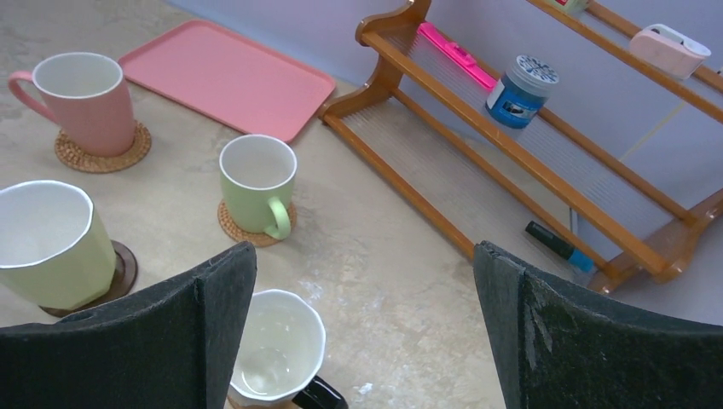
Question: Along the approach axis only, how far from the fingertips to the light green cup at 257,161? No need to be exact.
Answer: 9 inches

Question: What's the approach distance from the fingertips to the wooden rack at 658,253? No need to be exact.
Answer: 5 inches

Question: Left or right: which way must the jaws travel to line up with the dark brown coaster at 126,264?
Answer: left

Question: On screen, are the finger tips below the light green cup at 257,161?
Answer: yes

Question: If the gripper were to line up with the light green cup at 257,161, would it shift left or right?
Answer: left

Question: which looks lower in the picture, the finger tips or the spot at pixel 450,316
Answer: the spot at pixel 450,316

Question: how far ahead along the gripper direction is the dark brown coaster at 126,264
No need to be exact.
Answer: 5 inches

